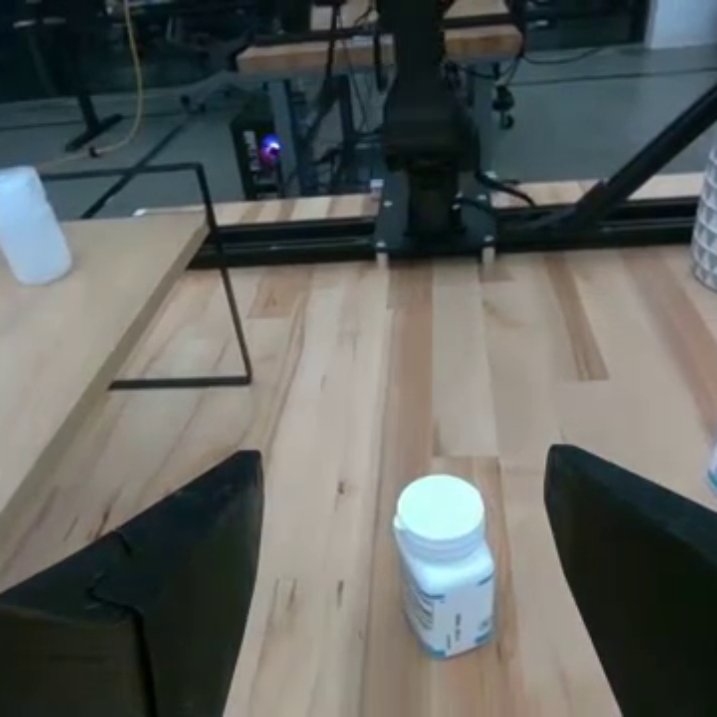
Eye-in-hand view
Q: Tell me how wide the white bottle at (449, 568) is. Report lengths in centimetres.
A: 4.0 centimetres
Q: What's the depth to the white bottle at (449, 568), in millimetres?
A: 288 millimetres
